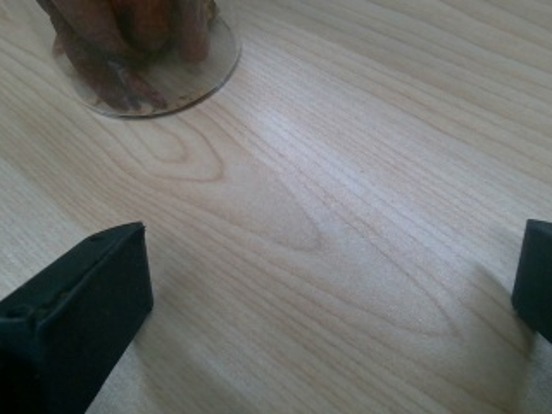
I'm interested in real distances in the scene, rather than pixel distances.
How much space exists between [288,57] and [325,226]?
67 mm

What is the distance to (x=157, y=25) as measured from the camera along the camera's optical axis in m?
0.103

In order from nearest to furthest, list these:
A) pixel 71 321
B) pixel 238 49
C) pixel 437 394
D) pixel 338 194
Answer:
pixel 71 321 < pixel 437 394 < pixel 338 194 < pixel 238 49

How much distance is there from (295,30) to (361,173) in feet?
0.218

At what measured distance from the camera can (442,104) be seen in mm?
122

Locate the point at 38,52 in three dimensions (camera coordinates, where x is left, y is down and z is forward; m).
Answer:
(0.087, -0.057, 0.141)

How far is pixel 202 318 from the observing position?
0.094 meters

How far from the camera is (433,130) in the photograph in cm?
11.7

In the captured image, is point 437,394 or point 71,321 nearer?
point 71,321

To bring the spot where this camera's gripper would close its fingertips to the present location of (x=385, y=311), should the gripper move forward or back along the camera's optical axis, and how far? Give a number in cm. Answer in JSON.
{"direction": "back", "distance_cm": 1.9}

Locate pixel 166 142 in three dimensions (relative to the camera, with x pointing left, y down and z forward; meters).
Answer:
(0.034, -0.020, 0.120)

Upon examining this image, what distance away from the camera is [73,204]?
0.365 feet

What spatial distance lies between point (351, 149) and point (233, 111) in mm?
41

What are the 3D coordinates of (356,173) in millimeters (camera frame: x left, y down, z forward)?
(-24, -10, 111)

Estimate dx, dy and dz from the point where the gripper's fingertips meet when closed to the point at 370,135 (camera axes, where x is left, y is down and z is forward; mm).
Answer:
(-15, -29, 6)

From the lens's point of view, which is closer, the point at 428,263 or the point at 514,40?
the point at 428,263

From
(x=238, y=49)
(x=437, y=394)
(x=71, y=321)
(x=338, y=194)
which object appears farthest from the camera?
(x=238, y=49)

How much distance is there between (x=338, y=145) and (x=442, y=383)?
0.070 metres

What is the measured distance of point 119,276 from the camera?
7.1 centimetres

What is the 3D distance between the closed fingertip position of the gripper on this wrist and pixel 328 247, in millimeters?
12

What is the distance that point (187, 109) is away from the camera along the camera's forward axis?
0.126 metres

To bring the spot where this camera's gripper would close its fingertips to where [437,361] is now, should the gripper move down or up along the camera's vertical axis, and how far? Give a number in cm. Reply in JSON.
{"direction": "down", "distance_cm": 3.0}

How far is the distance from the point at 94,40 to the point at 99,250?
0.066 meters

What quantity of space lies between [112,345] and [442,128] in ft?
0.354

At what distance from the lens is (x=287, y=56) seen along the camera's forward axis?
135mm

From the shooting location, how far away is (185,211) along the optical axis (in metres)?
0.108

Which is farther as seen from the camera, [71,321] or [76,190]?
[76,190]
